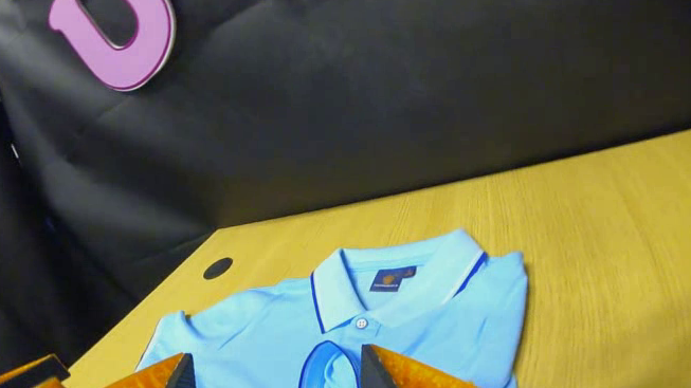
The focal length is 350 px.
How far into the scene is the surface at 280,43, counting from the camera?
36.5 centimeters
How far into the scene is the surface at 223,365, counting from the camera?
26.4 centimeters
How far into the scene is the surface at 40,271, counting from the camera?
54.8 centimeters
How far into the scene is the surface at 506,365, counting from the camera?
17.4 centimeters
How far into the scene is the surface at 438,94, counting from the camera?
36.4 centimeters
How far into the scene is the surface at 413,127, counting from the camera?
39.7 centimeters
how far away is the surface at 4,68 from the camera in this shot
44.7 centimeters
